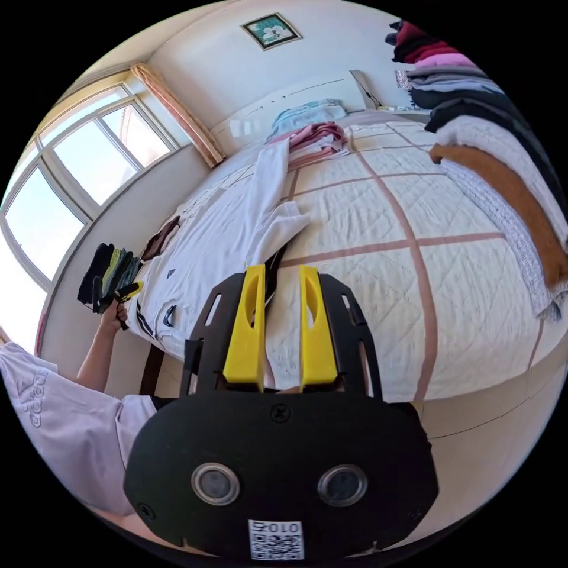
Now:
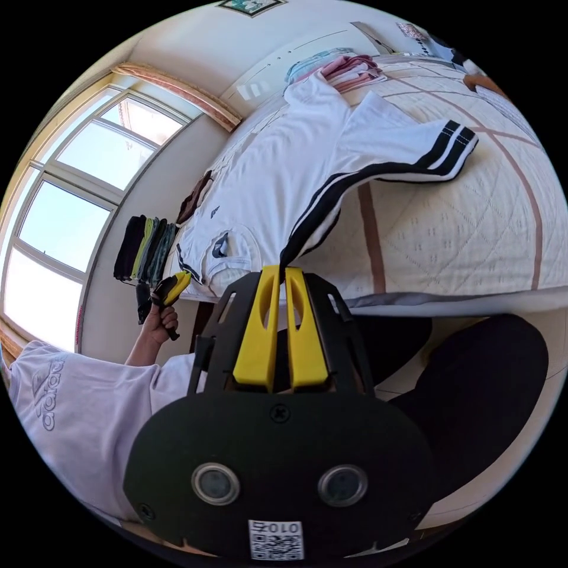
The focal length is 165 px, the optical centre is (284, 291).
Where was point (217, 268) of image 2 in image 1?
[165, 332]
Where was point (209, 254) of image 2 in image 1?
[160, 317]
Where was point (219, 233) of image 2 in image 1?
[169, 299]
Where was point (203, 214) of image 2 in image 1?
[162, 270]
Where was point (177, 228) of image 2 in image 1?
[141, 264]
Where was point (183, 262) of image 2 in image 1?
[139, 311]
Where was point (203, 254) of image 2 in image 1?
[156, 313]
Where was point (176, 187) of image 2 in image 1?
[148, 217]
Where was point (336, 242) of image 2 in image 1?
hidden
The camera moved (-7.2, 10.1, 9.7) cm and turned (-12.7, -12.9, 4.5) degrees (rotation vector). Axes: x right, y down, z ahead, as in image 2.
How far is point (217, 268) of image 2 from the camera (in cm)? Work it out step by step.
Same point in image 1: (165, 332)
Lens distortion: too large to triangulate
Depth ≈ 39.3 cm
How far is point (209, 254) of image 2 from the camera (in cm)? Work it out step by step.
Same point in image 1: (160, 317)
Lens distortion: too large to triangulate
Depth ≈ 42.0 cm
